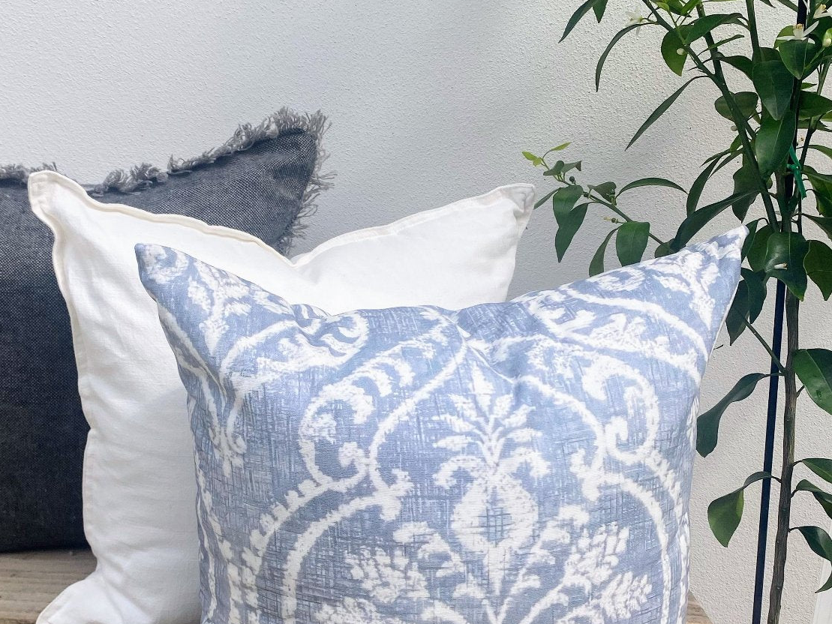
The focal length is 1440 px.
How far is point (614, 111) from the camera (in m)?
1.519
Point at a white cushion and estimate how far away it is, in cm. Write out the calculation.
Position in the image: (151, 382)
Endpoints: (38, 621), (530, 188)
Size in the image = √((530 - 38)² + (621 - 188)²) = 655 px
True size ≈ 59.7 cm
Depth = focal length × true size / size in the image = 1440 × 59.7 / 655 = 131.2 cm
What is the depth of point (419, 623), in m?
1.098
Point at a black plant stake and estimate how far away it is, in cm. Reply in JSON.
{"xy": [769, 421], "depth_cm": 139.9}
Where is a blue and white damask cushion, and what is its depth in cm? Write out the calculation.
Position in the image: (443, 520)
Endpoints: (204, 587), (692, 453)
Size in the image = √((692 - 204)² + (587 - 453)²) = 506 px
True size ≈ 38.9 cm
Depth = focal length × true size / size in the image = 1440 × 38.9 / 506 = 110.7 cm
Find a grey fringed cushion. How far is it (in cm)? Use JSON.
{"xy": [4, 325], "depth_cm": 139.2}
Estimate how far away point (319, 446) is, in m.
1.092
